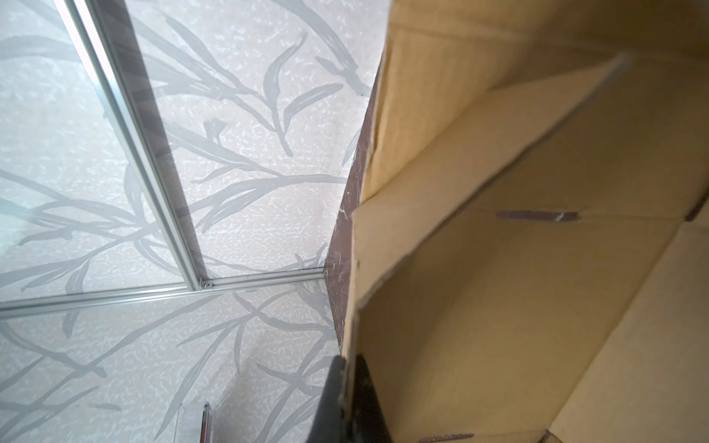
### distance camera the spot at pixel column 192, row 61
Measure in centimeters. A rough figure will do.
37 centimeters

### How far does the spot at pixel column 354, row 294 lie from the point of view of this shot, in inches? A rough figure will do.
3 inches

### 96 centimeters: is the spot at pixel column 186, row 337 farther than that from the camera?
No

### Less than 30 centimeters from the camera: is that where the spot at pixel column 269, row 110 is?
No

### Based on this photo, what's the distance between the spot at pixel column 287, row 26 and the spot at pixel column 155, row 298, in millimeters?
765 millimeters

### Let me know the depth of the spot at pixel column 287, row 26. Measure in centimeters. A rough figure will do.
37 centimeters

